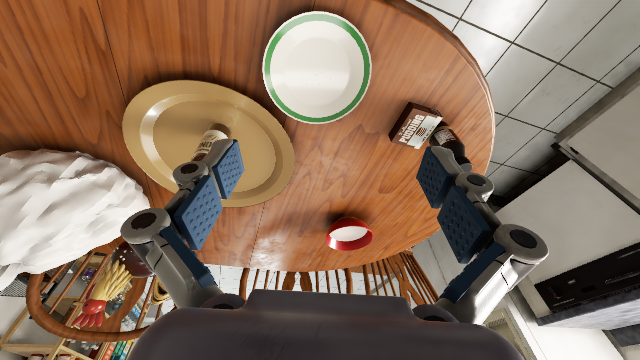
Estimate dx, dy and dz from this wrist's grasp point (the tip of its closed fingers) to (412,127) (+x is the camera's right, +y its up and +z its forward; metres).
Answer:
(0.185, 0.095, 0.341)

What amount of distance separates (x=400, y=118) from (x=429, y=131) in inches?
2.66

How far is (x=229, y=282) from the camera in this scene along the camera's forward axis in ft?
9.743

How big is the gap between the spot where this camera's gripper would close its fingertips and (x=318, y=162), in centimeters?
43.7

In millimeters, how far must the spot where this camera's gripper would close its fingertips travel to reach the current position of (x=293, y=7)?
329

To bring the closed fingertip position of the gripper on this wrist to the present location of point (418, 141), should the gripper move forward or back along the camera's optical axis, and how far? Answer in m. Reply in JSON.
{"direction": "forward", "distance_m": 0.367}

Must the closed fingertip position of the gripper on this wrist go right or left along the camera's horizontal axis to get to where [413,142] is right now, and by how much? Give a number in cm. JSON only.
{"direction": "right", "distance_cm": 19.8}

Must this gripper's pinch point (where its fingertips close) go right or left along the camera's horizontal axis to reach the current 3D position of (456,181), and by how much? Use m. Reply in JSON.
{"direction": "right", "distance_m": 0.057}

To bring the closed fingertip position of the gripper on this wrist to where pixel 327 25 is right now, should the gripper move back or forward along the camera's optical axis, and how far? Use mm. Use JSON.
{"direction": "forward", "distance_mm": 221}

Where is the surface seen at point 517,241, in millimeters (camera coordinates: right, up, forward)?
(66, -21, 78)

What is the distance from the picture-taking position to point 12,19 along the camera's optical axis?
34.8 cm

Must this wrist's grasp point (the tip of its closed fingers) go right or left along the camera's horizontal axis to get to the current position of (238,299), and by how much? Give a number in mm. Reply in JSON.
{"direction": "left", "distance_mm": 28}

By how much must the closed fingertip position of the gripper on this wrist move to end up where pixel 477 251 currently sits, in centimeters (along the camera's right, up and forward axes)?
(6.0, -4.3, -4.1)

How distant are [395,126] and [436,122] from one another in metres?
0.079

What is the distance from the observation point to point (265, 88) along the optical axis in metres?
0.438

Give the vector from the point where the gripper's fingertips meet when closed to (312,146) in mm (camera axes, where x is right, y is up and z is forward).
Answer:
(-23, 64, 400)

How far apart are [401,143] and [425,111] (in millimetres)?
81

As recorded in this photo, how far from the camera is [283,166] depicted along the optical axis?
556mm

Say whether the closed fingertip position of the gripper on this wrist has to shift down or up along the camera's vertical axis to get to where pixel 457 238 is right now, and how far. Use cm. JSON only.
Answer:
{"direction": "down", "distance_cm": 3.8}

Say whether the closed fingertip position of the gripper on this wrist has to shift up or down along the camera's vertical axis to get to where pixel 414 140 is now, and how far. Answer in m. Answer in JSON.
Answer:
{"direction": "up", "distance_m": 0.072}
